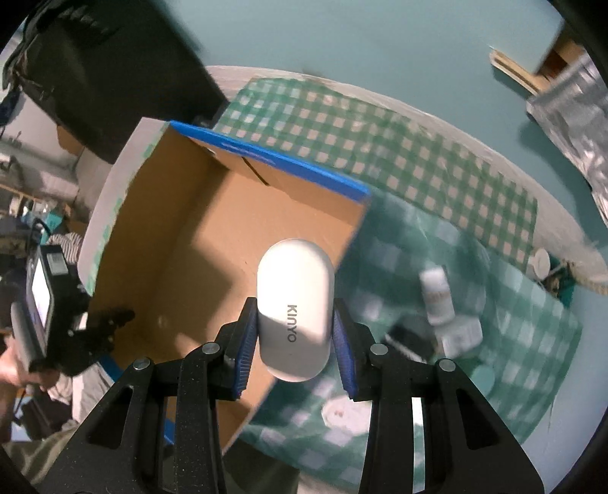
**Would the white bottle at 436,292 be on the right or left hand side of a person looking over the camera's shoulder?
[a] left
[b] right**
[b] right

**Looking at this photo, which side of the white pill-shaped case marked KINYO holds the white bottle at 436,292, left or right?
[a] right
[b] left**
[a] right

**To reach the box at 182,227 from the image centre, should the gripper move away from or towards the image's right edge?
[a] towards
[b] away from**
[b] away from

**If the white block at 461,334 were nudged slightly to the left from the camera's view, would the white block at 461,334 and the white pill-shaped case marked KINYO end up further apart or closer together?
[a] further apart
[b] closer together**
[b] closer together

